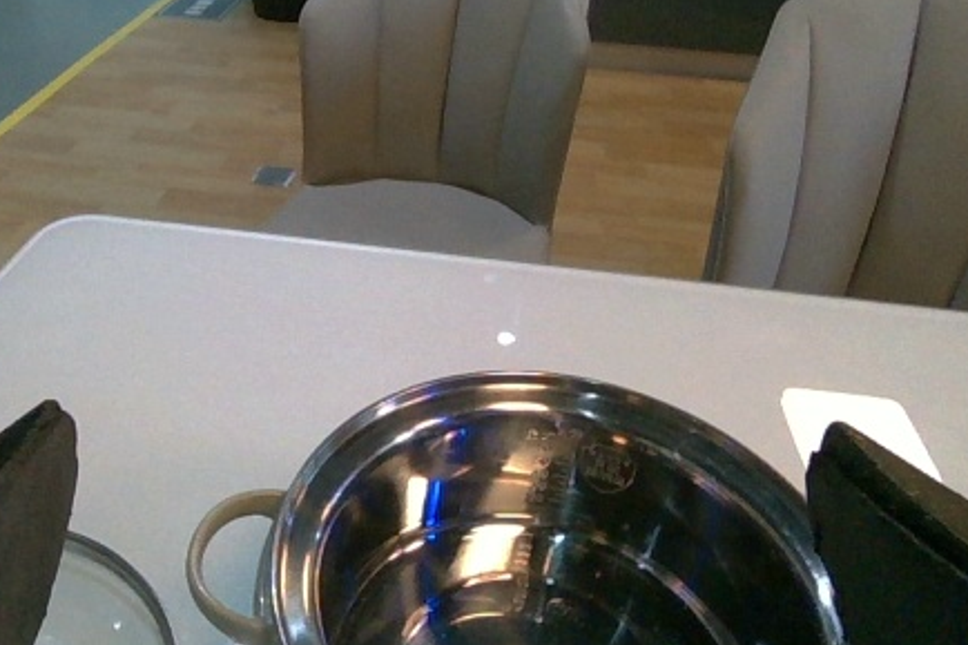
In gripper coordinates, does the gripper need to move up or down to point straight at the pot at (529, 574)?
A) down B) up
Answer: A)
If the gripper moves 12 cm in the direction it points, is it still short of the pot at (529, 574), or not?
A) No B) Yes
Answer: B)
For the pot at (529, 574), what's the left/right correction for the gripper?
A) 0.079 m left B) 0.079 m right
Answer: B)
